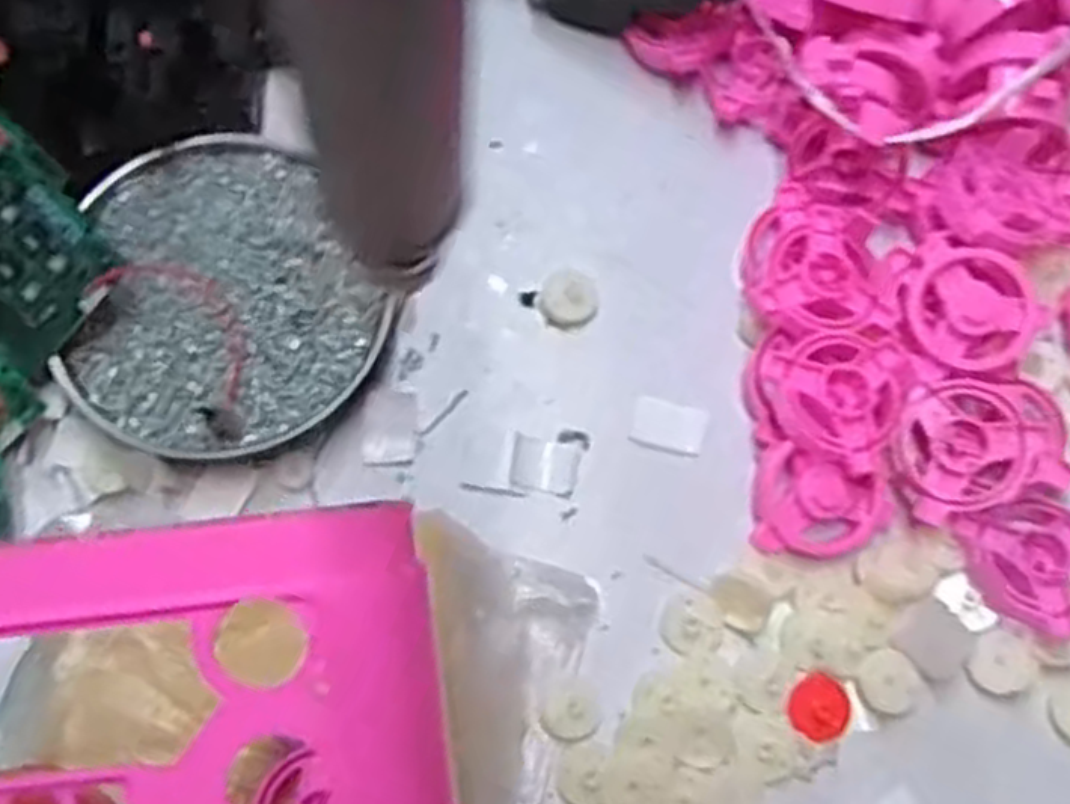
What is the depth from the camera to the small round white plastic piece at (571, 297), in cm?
45.8
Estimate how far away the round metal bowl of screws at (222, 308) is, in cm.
44.3
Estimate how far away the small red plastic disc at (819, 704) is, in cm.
40.8
